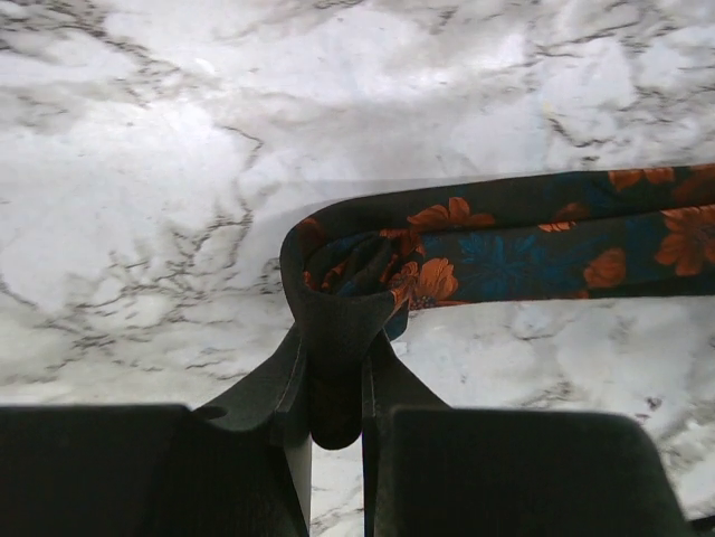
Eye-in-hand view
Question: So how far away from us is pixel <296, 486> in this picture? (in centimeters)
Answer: about 8.4 centimeters

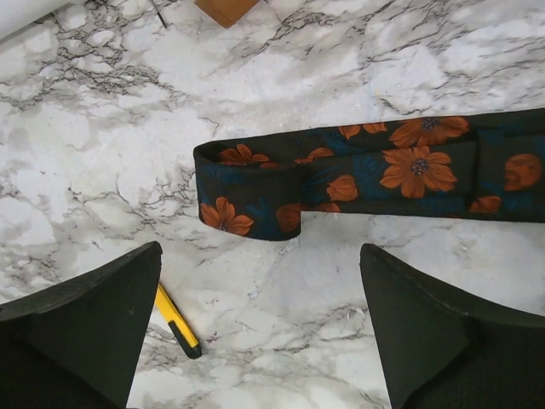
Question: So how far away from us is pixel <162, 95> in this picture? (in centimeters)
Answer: about 26.0 centimeters

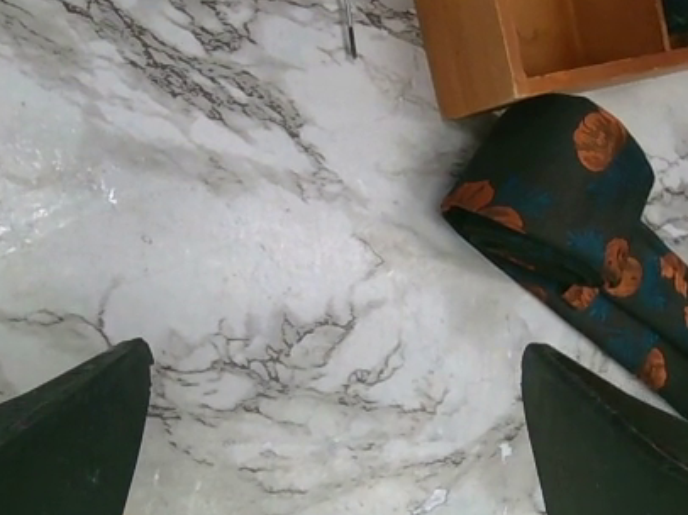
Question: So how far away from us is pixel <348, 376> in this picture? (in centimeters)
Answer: about 26.4 centimeters

